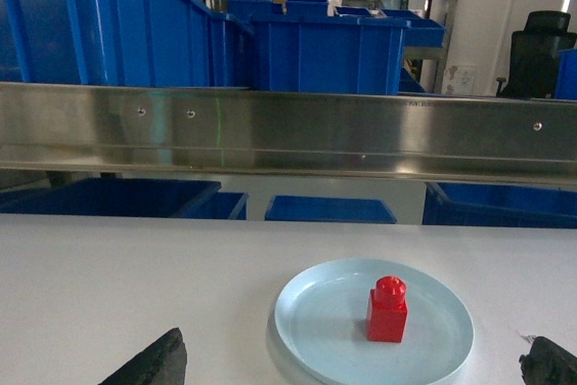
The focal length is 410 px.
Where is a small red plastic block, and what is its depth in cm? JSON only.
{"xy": [387, 304], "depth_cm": 34.9}
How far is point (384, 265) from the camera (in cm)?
45.2
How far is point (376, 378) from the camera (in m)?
0.332
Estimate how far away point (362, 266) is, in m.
0.453
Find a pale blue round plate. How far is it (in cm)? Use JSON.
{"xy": [321, 309], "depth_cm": 40.2}
